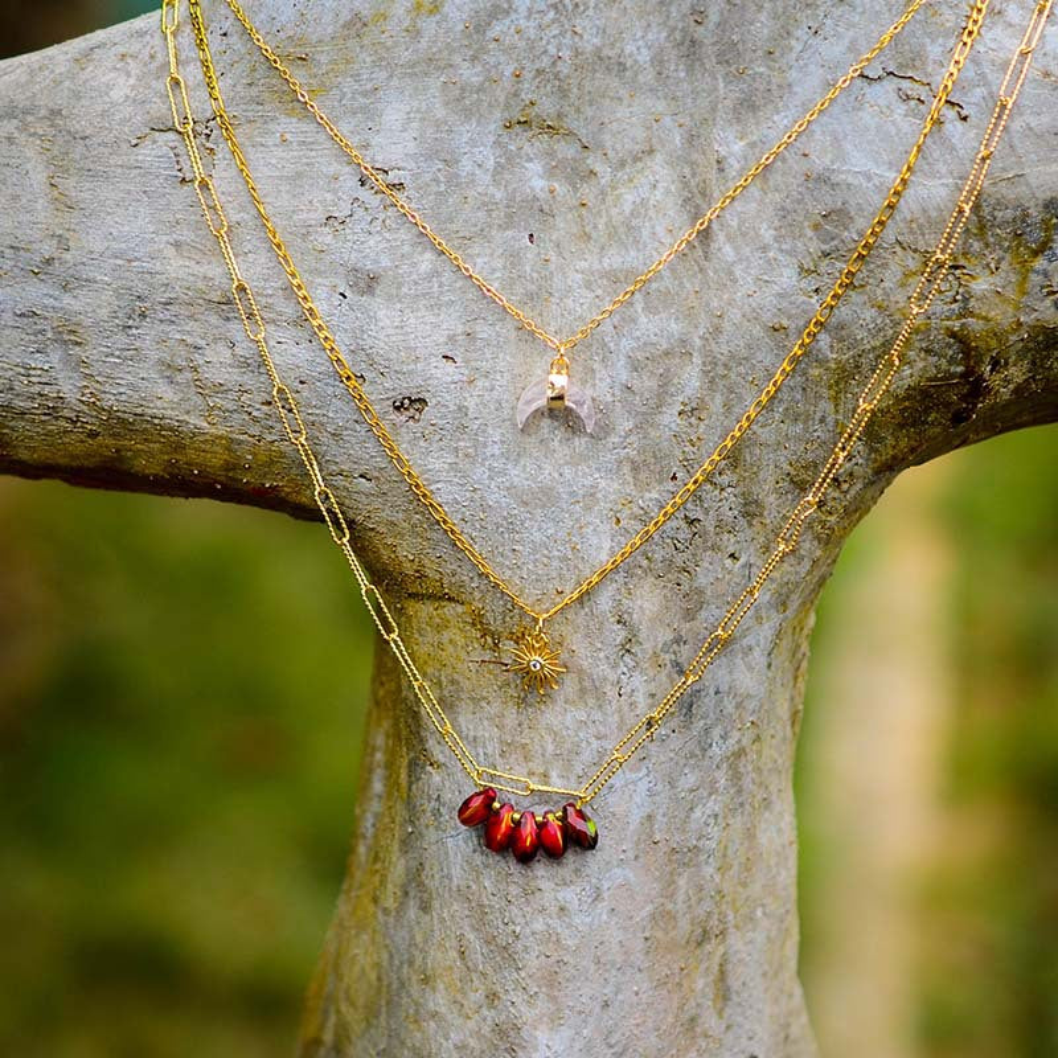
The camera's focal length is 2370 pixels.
**What's the pale purple stone pendant at x=557, y=396's width? Use a full sentence.**
In reality, the pale purple stone pendant at x=557, y=396 is 1.3 centimetres wide.

**What's your best estimate of how long the cluster of red glass beads is? Use a full sentence.**
The estimated length of the cluster of red glass beads is 2.5 centimetres.

**Using depth, how far is the cluster of red glass beads at x=528, y=827 from the pale purple stone pendant at x=557, y=396? Reply in plain English.**
Straight-line distance, the cluster of red glass beads at x=528, y=827 to the pale purple stone pendant at x=557, y=396: 7.7 centimetres.

